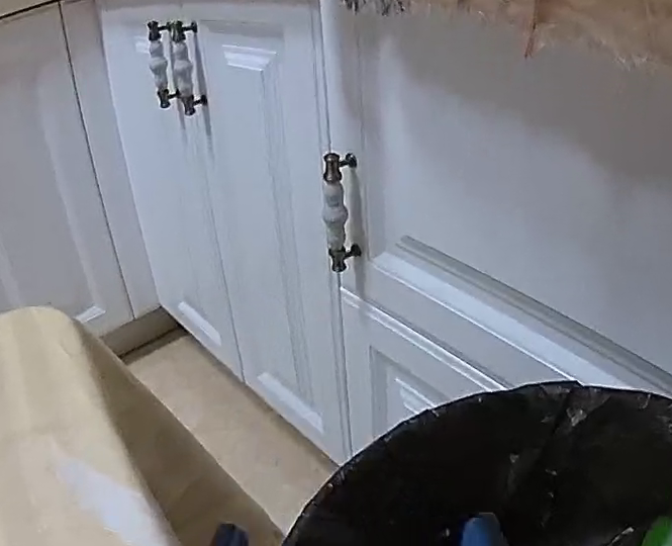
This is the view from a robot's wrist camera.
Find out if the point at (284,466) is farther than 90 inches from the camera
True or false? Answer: False
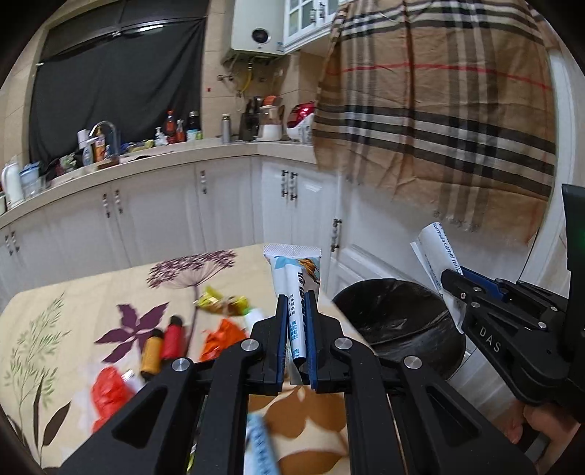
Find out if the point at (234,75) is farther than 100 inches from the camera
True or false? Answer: False
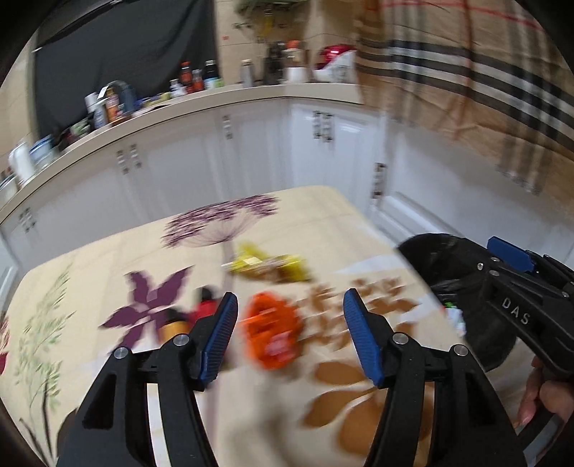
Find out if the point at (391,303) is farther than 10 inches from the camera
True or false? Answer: False
